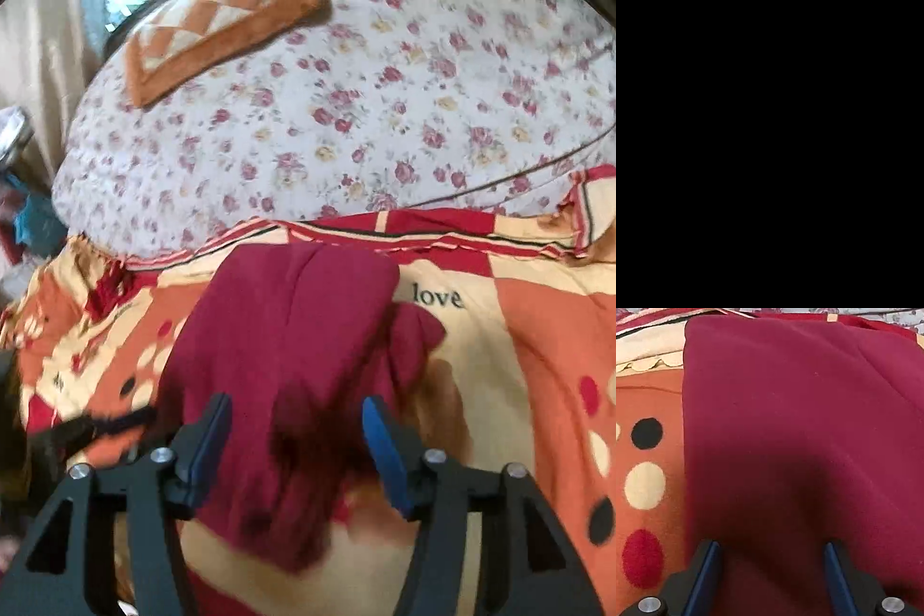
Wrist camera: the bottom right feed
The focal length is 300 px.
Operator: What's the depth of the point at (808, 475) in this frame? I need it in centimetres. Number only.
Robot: 13.2
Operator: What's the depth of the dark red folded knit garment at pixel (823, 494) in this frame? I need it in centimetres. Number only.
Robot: 12.8
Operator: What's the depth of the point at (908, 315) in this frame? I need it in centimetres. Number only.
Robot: 36.6
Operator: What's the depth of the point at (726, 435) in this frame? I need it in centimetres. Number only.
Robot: 14.3
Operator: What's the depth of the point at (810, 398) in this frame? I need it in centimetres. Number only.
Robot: 15.7
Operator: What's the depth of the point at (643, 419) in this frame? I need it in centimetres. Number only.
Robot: 22.1
